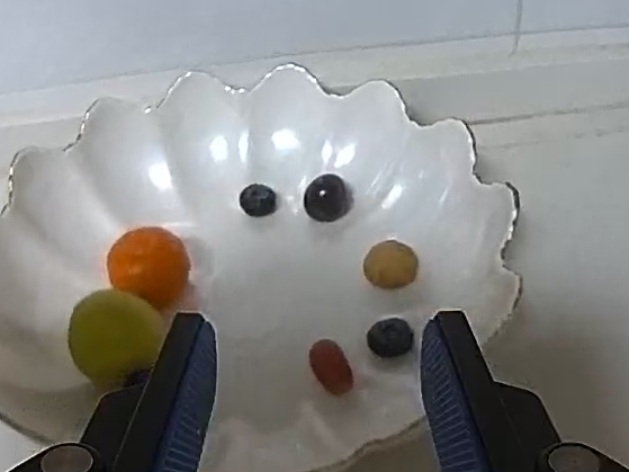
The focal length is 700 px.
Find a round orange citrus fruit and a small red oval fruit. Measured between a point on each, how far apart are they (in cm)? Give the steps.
Round orange citrus fruit: at (147, 263), depth ≈ 35.6 cm
Small red oval fruit: at (331, 367), depth ≈ 31.7 cm
Difference across the image ≈ 10.5 cm
Depth difference = 35.6 - 31.7 = 3.9 cm
Total distance = √(difference across the image² + depth difference²) = √(10.5² + 3.9²) = 11.2 cm
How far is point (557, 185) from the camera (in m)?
0.441
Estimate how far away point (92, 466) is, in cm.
7.6
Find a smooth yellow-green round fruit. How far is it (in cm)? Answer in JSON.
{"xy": [113, 332], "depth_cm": 30.6}
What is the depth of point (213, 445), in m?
0.290
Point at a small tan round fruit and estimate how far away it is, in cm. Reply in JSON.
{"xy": [391, 266], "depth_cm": 35.9}
